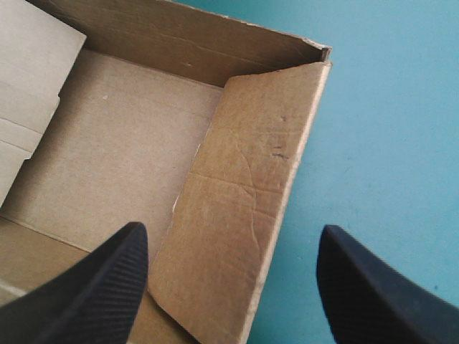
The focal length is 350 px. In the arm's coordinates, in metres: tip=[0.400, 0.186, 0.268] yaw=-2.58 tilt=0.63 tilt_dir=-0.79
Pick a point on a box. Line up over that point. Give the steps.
Box: pixel (177, 132)
Where the gripper would land: (261, 247)
Offset right in the picture ~ -0.076 m
Offset up in the picture ~ 0.101 m
Picture right, in the arm's axes = (cos(yaw), sin(yaw)) = (cos(-2.58), sin(-2.58)) = (-0.846, -0.533)
Picture up, in the arm's axes = (-sin(yaw), cos(yaw)) = (0.533, -0.846)
Move = offset right * picture right + offset up * picture up = -0.076 * (-0.846, -0.533) + 0.101 * (0.533, -0.846) = (0.118, -0.045) m
Target = tip + move = (0.400, 0.186) + (0.118, -0.045) = (0.518, 0.141) m
Length of the move = sqrt(0.118**2 + (-0.045)**2) = 0.126 m
Lined up to begin with (within 0.02 m)? 0.126 >= 0.02, so no
